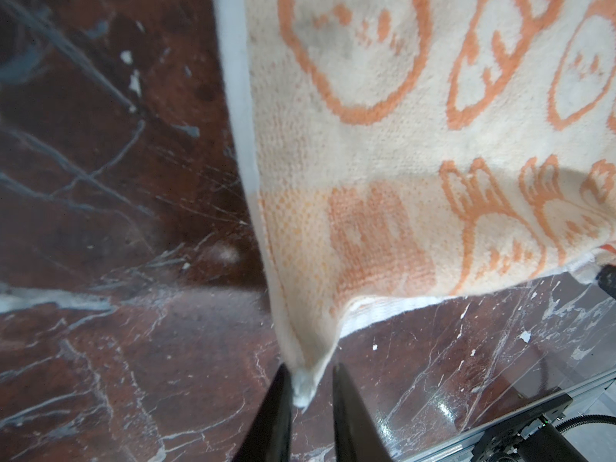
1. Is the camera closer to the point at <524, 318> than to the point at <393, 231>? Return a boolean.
false
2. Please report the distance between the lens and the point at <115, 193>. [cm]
Looks like 8.0cm.
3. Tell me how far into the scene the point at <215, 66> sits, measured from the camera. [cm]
Estimated at 7.5cm.
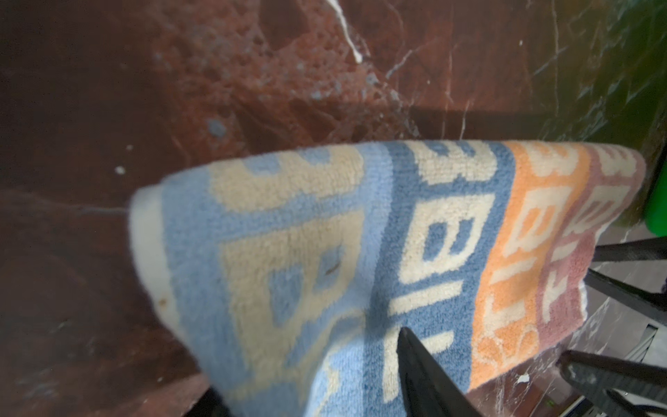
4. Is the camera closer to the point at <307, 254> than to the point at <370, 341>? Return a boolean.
true
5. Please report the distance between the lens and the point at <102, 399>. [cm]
Looks like 7.8cm.
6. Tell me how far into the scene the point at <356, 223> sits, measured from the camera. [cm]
Estimated at 7.4cm.
